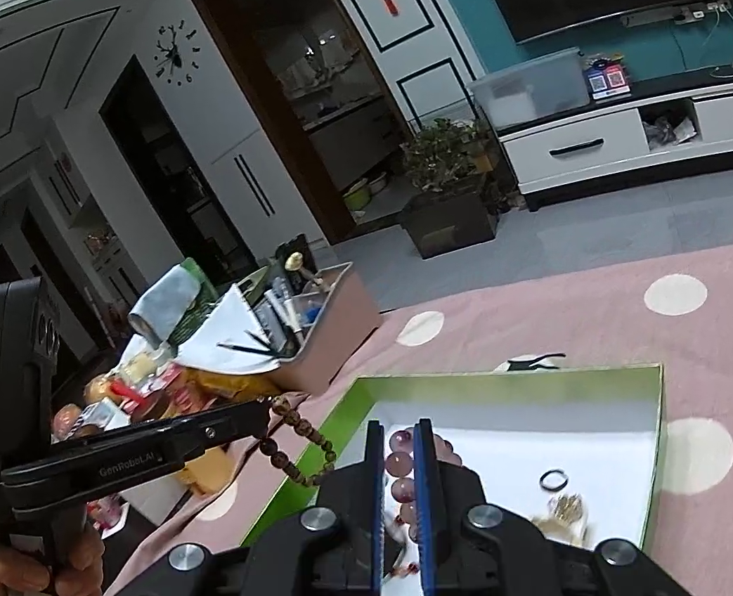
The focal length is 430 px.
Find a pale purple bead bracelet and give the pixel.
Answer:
[400,478]

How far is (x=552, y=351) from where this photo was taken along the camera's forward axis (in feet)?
1.342

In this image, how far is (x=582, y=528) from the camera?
22.9cm

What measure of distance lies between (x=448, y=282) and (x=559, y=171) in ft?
2.223

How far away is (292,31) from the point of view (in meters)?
3.704

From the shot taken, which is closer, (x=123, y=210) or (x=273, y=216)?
(x=273, y=216)

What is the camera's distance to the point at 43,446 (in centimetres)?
14.2

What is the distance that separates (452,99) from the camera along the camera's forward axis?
1947mm

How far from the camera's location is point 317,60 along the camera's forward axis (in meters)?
3.844

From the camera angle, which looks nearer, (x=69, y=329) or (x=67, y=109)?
(x=67, y=109)

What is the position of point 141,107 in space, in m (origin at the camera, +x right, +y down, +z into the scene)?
(-2.101, -1.768, 3.336)

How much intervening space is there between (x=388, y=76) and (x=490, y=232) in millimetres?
990

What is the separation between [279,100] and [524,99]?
5.678ft

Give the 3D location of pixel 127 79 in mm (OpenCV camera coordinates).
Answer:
(-2070, -1882, 2944)

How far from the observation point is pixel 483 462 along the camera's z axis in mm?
336

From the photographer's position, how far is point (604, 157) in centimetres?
149.1

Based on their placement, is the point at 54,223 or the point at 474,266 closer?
the point at 474,266

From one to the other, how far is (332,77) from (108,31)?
2.249 m
